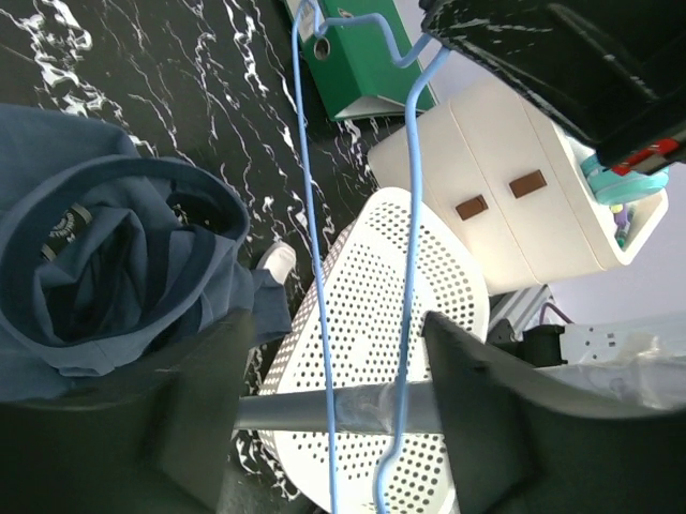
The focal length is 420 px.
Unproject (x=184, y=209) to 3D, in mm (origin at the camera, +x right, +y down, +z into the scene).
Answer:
(-161, -52, 421)

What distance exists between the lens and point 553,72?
0.450 feet

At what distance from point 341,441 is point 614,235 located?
15.96 inches

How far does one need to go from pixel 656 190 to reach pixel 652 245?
384 millimetres

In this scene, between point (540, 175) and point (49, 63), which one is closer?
point (49, 63)

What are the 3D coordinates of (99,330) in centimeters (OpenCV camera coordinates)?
(-17.1, 4.8, 28.8)

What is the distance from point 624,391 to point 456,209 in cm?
45.7

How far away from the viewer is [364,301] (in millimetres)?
538

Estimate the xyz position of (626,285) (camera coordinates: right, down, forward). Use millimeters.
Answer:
(542, 47, 795)

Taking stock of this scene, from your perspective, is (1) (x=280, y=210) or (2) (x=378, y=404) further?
(1) (x=280, y=210)

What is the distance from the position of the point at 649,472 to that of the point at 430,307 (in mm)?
559

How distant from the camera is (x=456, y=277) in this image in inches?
23.10

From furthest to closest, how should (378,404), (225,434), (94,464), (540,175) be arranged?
(540,175) → (378,404) → (225,434) → (94,464)

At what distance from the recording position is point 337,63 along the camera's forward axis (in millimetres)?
554

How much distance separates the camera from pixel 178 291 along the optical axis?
27.1cm

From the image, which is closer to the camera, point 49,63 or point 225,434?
point 225,434

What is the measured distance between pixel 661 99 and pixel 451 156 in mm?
406

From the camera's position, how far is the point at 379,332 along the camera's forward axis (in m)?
0.54

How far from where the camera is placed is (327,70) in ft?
1.86

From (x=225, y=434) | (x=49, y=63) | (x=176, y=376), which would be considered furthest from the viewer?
(x=49, y=63)

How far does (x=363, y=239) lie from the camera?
563 millimetres

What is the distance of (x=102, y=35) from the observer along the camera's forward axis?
413 millimetres

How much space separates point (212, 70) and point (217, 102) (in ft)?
0.14
